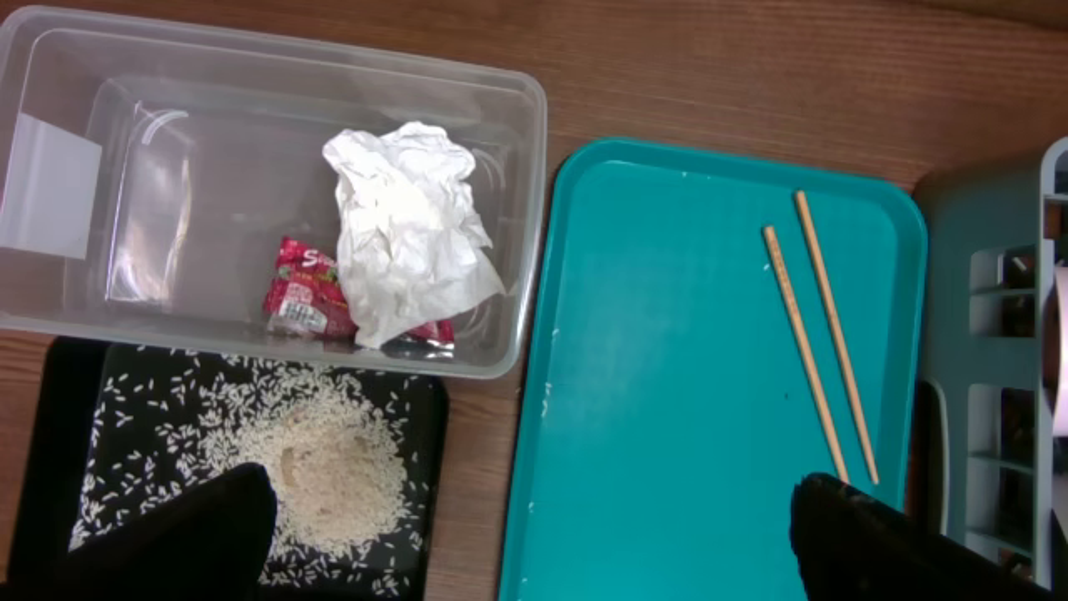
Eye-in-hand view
**Question:** Please estimate the real-world length of the white tissue at column 418, row 274, taking its longest visible dimension. Report lengths in millimeters. Format: JSON
**Answer:** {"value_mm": 136}

**Question:** please estimate depth for the white tissue at column 418, row 274
Report lengths in millimeters. Format: JSON
**Answer:** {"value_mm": 375}

**Question:** Give the 3D distance separating the white tissue at column 418, row 274 and the red wrapper at column 306, row 308. Report lengths in millimeters. Format: JSON
**Answer:** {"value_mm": 82}

**Question:** What depth would a depth sensor at the camera report for the red wrapper at column 306, row 308 (millimeters)? Format: JSON
**Answer:** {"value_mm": 376}

**Question:** What gripper opening do I need for the white tissue at column 418, row 274 (millimeters)? Format: JSON
**Answer:** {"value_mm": 97}

